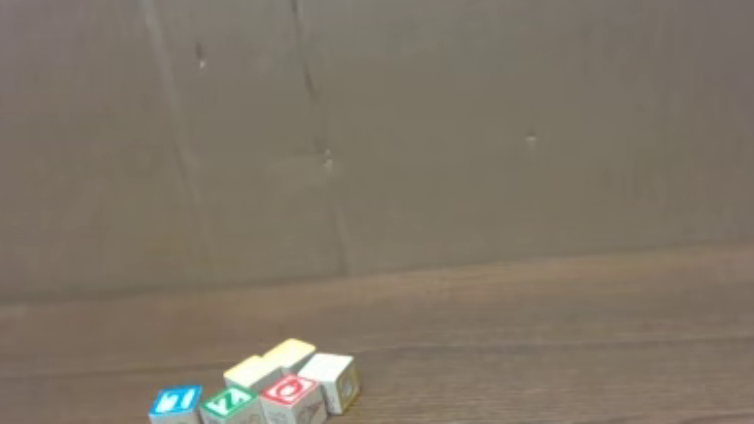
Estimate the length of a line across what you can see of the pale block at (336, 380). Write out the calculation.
Physical size ≈ 4.3 cm
Edge pixels: (317, 354), (353, 402)
Size in pixels = sqrt((353 - 317)^2 + (402 - 354)^2) = 60 px
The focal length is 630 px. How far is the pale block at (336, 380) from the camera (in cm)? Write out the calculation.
Depth = focal length * physical size / size in pixels = 630 * 4.3 / 60 = 45.1 cm
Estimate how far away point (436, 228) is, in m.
0.62
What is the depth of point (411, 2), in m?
0.53
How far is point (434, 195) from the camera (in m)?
0.61
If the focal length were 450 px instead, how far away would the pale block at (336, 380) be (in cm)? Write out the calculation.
Depth = focal length * physical size / size in pixels = 450 * 4.3 / 60 = 32.2 cm
